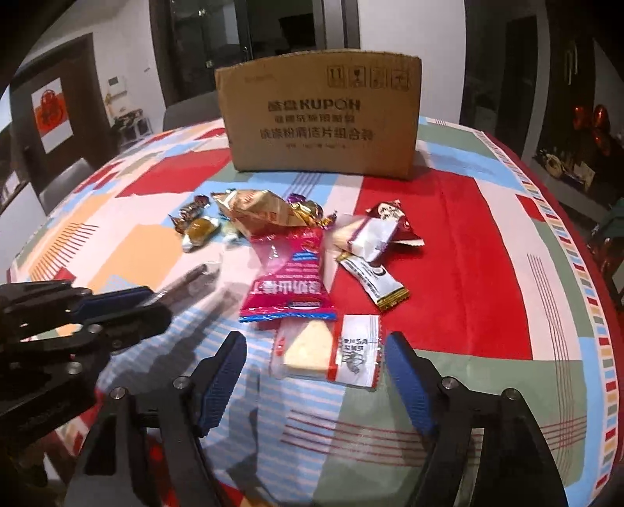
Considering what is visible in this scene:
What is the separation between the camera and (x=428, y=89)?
38.03 inches

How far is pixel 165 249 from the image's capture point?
21.0cm

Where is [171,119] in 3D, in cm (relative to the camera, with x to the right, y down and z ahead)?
(-64.2, -66.9, 77.9)

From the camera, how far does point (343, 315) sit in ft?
0.471

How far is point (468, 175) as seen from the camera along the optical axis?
0.279m

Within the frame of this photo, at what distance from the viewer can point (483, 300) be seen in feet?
0.480

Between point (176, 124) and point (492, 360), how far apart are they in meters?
1.203

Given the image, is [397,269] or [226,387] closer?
[226,387]

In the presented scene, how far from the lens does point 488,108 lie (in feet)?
6.840

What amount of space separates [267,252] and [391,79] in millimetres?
205

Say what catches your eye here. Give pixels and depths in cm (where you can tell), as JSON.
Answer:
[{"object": "gold packet", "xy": [261, 209], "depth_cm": 17.3}, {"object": "red packet", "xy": [293, 277], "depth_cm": 14.6}, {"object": "round table", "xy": [488, 250], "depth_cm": 18.0}, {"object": "clear red-and-white wrapper", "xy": [328, 349]}, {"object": "white-and-maroon cake pack", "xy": [374, 234], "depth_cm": 17.2}]

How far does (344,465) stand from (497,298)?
15.6cm

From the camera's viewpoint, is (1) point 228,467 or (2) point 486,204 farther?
(2) point 486,204

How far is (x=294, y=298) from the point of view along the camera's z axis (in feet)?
0.468

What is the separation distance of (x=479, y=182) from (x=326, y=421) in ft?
1.122

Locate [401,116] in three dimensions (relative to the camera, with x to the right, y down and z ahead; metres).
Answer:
(0.089, -0.158, 0.202)

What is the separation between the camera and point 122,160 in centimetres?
60.0
